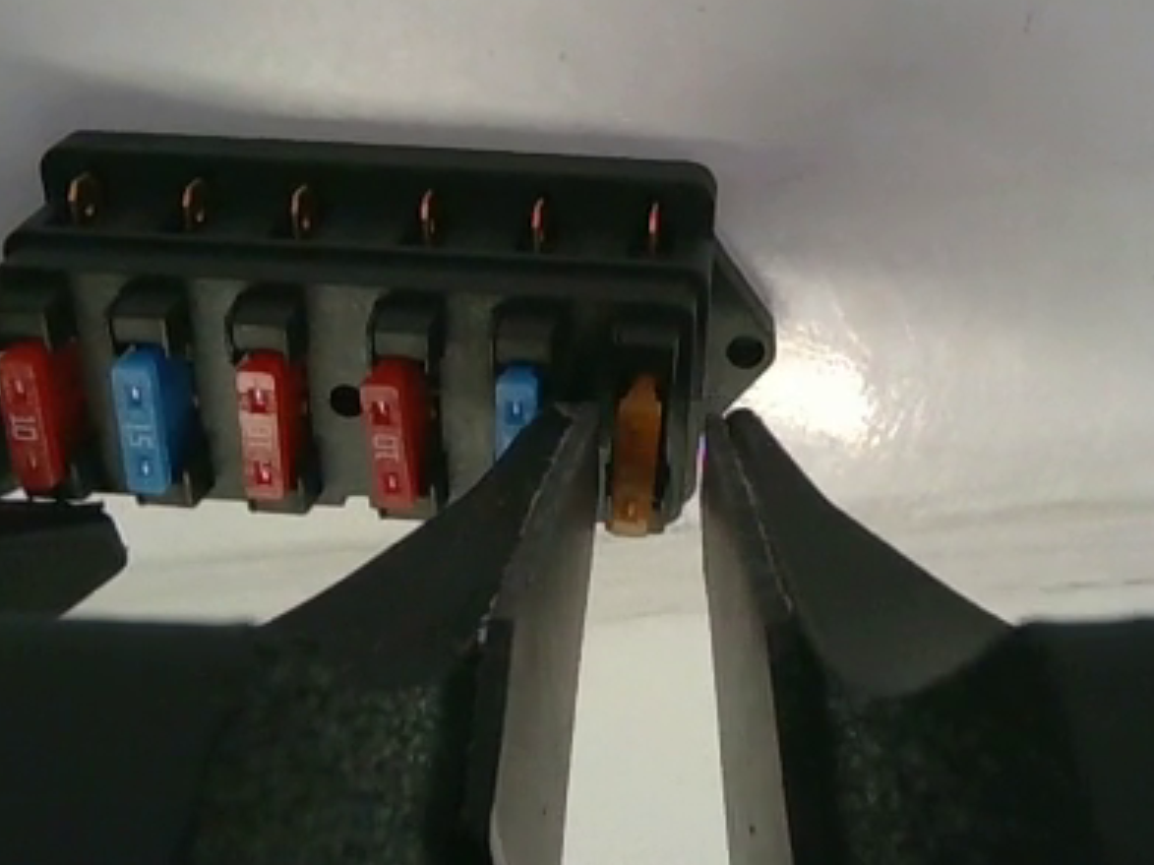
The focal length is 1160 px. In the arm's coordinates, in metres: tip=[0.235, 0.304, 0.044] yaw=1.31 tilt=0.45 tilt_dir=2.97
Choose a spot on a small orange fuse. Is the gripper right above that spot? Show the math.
Small orange fuse: pixel (638, 414)
Going straight down, the gripper lands at: (625, 431)
Offset right in the image ≈ 0.002 m
Offset up in the image ≈ 0.005 m
Image right, in the arm's axes = (cos(yaw), sin(yaw)) = (cos(1.31), sin(1.31)) = (0.258, 0.966)
Image up, in the arm's axes = (-sin(yaw), cos(yaw)) = (-0.966, 0.258)
Move = offset right × image right + offset up × image up = 0.002 × (0.258, 0.966) + 0.005 × (-0.966, 0.258) = (-0.004, 0.003) m
New position = tip + move = (0.235, 0.304) + (-0.004, 0.003) = (0.231, 0.307) m
Distance to move = √((-0.004)² + 0.003²) = 0.005 m
Lined up (within 0.02 m)? 0.005 < 0.02, so yes
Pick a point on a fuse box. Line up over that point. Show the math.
Fuse box: pixel (296, 326)
Going straight down, the gripper lands at: (625, 431)
Offset right in the image ≈ -0.041 m
Offset up in the image ≈ 0.015 m
Image right, in the arm's axes = (cos(yaw), sin(yaw)) = (cos(1.31), sin(1.31)) = (0.258, 0.966)
Image up, in the arm's axes = (-sin(yaw), cos(yaw)) = (-0.966, 0.258)
Move = offset right × image right + offset up × image up = -0.041 × (0.258, 0.966) + 0.015 × (-0.966, 0.258) = (-0.025, -0.036) m
New position = tip + move = (0.235, 0.304) + (-0.025, -0.036) = (0.210, 0.268) m
Distance to move = √((-0.025)² + (-0.036)²) = 0.044 m
Lined up to begin with (within 0.02 m)? 0.044 ≥ 0.02, so no
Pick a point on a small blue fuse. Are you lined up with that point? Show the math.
Small blue fuse: pixel (151, 388)
Going straight down, the gripper lands at: (625, 431)
Offset right in the image ≈ -0.058 m
Offset up in the image ≈ 0.009 m
Image right, in the arm's axes = (cos(yaw), sin(yaw)) = (cos(1.31), sin(1.31)) = (0.258, 0.966)
Image up, in the arm's axes = (-sin(yaw), cos(yaw)) = (-0.966, 0.258)
Move = offset right × image right + offset up × image up = -0.058 × (0.258, 0.966) + 0.009 × (-0.966, 0.258) = (-0.024, -0.054) m
New position = tip + move = (0.235, 0.304) + (-0.024, -0.054) = (0.211, 0.250) m
Distance to move = √((-0.024)² + (-0.054)²) = 0.059 m
Lined up (within 0.02 m)? 0.059 ≥ 0.02, so no
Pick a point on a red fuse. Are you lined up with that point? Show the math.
Red fuse: pixel (42, 385)
Going straight down, the gripper lands at: (625, 431)
Offset right in the image ≈ -0.073 m
Offset up in the image ≈ 0.009 m
Image right, in the arm's axes = (cos(yaw), sin(yaw)) = (cos(1.31), sin(1.31)) = (0.258, 0.966)
Image up, in the arm's axes = (-sin(yaw), cos(yaw)) = (-0.966, 0.258)
Move = offset right × image right + offset up × image up = -0.073 × (0.258, 0.966) + 0.009 × (-0.966, 0.258) = (-0.028, -0.068) m
New position = tip + move = (0.235, 0.304) + (-0.028, -0.068) = (0.207, 0.236) m
Distance to move = √((-0.028)² + (-0.068)²) = 0.074 m
Lined up (within 0.02 m)? 0.074 ≥ 0.02, so no
